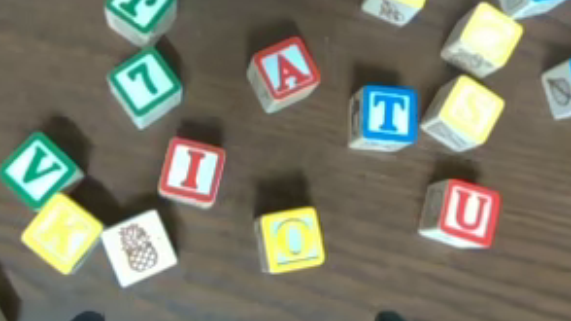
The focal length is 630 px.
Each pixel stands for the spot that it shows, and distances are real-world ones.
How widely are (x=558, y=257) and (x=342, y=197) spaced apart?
13.4 centimetres

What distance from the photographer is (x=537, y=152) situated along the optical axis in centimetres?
39.9

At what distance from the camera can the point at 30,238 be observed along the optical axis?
30.7cm

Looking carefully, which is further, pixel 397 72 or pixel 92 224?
pixel 397 72

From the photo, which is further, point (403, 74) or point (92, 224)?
point (403, 74)

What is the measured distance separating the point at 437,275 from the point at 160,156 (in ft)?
0.57

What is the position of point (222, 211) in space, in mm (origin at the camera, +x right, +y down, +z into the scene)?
(-36, 28, 358)

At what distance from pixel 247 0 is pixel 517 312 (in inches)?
9.50

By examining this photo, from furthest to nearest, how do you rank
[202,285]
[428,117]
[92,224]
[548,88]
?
[548,88]
[428,117]
[202,285]
[92,224]

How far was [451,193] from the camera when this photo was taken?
0.35 m

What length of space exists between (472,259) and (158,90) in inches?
8.10

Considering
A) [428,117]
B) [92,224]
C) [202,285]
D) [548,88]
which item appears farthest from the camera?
[548,88]

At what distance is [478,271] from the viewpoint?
38.0cm

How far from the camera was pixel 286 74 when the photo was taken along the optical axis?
34.6cm

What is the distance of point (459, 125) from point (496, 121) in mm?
49

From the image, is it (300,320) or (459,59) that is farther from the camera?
(459,59)

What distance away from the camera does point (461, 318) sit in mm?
374

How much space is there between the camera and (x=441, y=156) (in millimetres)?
387

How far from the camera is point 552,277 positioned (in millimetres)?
388

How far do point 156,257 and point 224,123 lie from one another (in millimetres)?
90

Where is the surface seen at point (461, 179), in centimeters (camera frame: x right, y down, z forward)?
(10.3, 1.1, 38.7)

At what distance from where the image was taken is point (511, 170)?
39.4cm

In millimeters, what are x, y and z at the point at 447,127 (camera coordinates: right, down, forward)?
(90, -19, 363)
